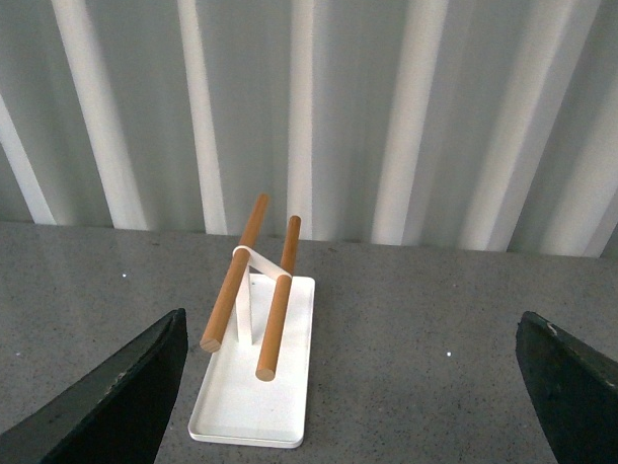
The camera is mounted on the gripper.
Guess how far point (350, 91) is from the lens. Use centimeters.

About 56.7 cm.

the depth at point (612, 60)? Use centimeters.

Depth: 53.1 cm.

For this image, is the camera closer to point (590, 459) or not, when compared with point (398, 315)?

Yes.

In the actual world, point (350, 91) is how far from point (546, 161)? Use centimeters.

My estimate is 31.9 cm.

